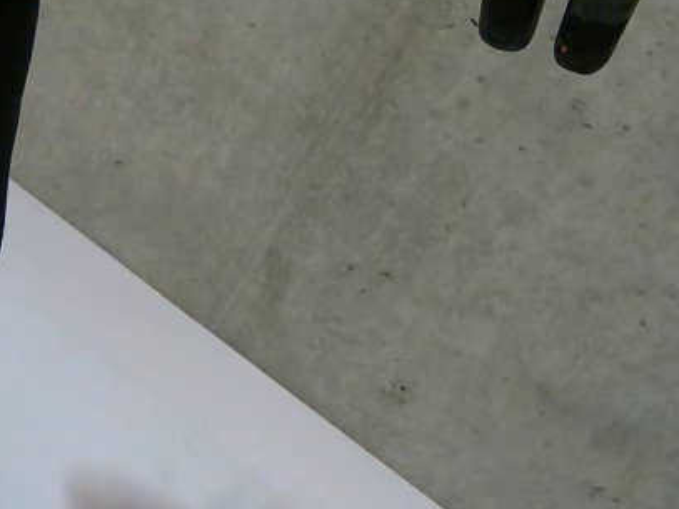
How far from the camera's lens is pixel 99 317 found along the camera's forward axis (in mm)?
627

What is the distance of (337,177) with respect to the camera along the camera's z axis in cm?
69.0

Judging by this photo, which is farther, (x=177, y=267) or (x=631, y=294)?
(x=177, y=267)

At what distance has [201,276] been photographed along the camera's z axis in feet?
2.443

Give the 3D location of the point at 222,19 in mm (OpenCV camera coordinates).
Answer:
(-130, -262, 719)

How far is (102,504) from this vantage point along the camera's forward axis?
40.8cm

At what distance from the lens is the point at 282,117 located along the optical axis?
70.5 centimetres

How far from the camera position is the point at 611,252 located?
0.617 meters

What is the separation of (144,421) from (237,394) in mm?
141

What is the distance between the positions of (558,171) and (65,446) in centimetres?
48.0

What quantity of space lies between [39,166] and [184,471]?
49.8 centimetres

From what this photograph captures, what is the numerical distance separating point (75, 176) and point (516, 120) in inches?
20.35

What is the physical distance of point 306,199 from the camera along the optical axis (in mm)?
702

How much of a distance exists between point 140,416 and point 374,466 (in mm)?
260

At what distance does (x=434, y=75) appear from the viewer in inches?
25.77

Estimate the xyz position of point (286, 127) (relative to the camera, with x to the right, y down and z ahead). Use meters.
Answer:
(-0.058, -0.137, 0.704)

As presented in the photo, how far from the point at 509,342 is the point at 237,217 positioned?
31.4cm

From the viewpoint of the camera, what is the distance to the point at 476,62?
2.105ft

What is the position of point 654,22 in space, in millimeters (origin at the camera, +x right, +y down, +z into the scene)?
(280, -207, 594)
